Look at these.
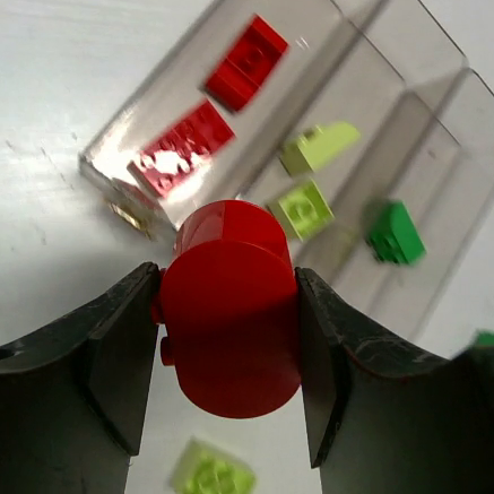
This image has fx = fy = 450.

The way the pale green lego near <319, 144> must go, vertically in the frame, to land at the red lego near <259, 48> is up.
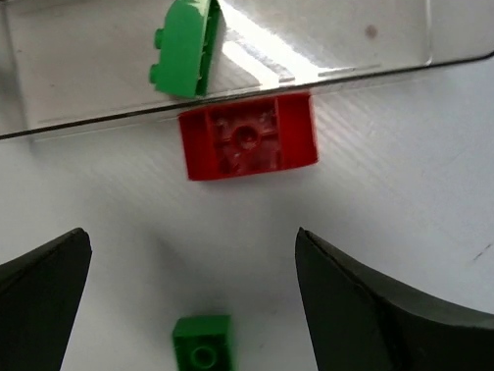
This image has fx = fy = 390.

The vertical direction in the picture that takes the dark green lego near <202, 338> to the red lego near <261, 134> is up.
